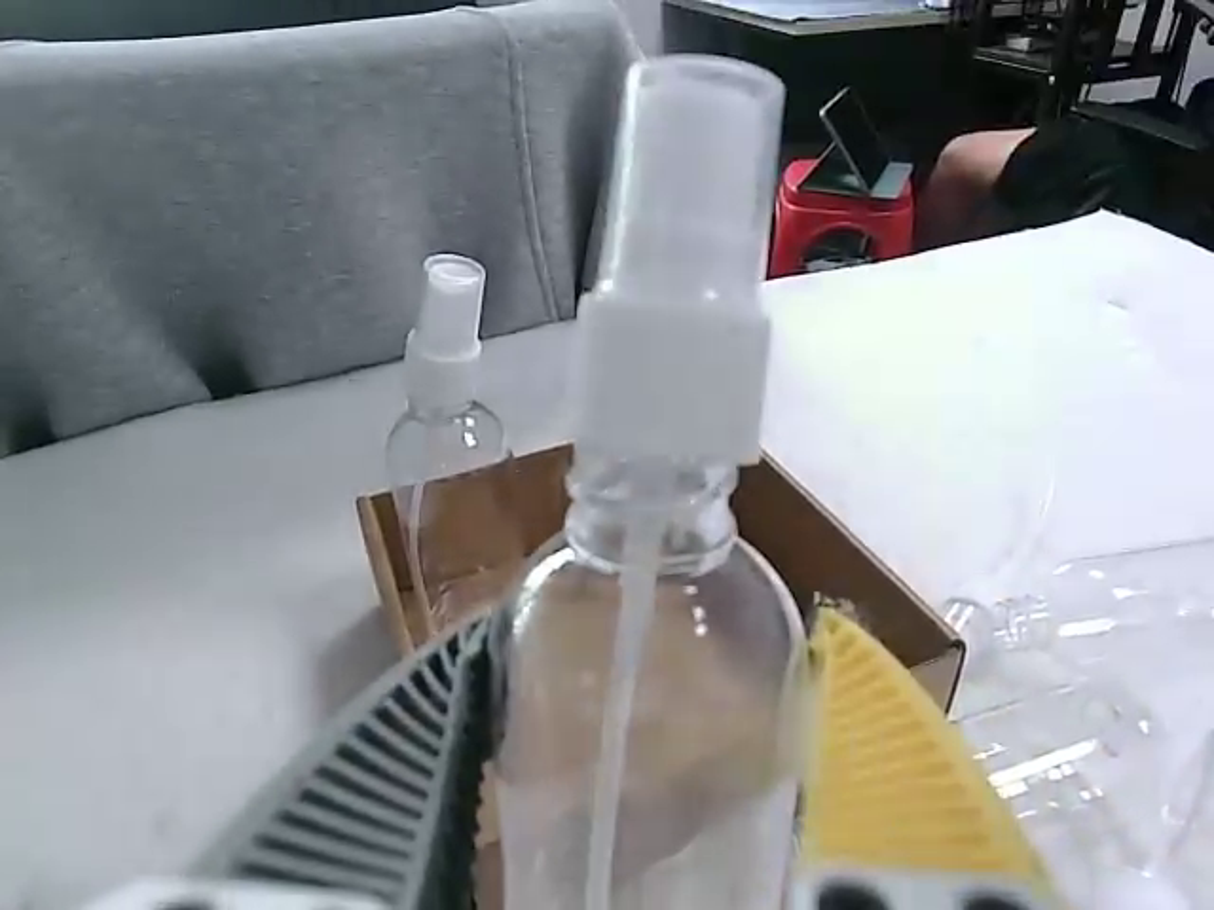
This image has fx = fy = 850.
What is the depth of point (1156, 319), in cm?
53.6
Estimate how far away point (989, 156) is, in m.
1.562
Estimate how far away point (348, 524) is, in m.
0.412
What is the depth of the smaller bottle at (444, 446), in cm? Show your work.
Real size ≈ 3.9 cm
Opposite edges: (388, 453), (504, 440)
Size in the image = √((504 - 388)² + (453 - 440)²) = 117 px
Depth = focal length · real size / size in the image = 850 · 3.9 / 117 = 28.3 cm
